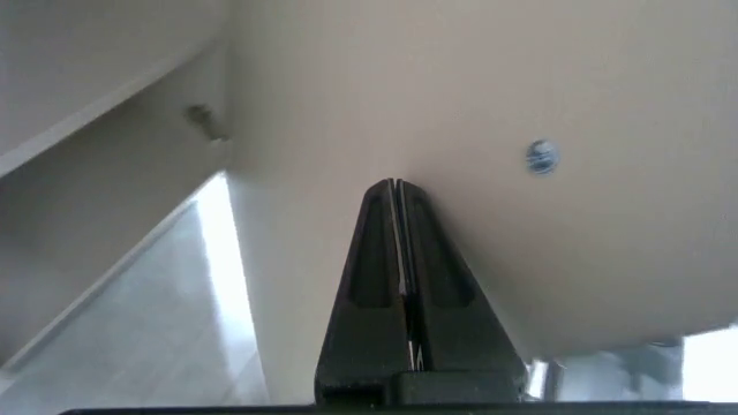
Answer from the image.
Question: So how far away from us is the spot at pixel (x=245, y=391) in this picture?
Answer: 63.6cm.

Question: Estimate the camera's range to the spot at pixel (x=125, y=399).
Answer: 55.8cm.

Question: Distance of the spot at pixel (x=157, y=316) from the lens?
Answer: 61.3cm.

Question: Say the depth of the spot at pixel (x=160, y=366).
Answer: 58.6cm.

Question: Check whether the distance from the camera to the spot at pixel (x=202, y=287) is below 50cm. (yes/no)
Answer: No.

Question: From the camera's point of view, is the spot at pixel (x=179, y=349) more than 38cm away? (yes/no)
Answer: Yes.

